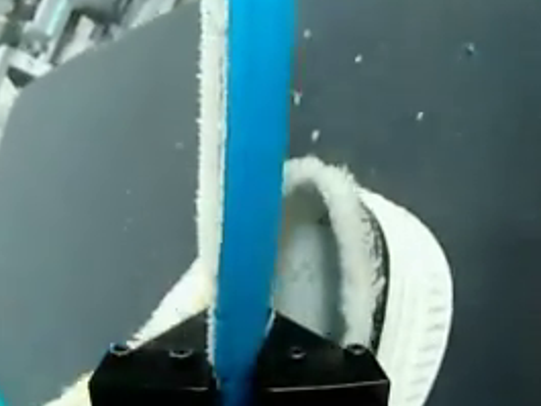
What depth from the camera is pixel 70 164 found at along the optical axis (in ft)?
1.160

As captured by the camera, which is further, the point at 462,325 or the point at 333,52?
the point at 333,52

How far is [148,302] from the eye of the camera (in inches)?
9.27

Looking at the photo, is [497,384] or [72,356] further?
[72,356]

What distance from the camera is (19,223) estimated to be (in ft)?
1.339

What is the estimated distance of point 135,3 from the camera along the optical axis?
1.927 meters

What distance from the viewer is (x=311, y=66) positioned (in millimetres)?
203

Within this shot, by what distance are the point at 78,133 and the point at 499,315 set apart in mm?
356

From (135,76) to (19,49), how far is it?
3.498ft

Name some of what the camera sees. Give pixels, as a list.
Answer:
- insole (243, 62)
- shoe (358, 235)

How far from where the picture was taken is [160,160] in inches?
10.38

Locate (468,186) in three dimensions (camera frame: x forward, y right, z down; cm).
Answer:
(14.2, 7.0, -0.5)

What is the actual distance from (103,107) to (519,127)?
0.315m

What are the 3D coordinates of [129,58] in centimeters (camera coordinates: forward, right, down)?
(33.8, -11.9, -12.2)

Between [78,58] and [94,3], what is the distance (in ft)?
6.212

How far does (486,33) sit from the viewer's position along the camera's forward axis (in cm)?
14.8

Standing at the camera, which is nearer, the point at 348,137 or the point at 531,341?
the point at 531,341

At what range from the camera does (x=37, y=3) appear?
8.825 ft
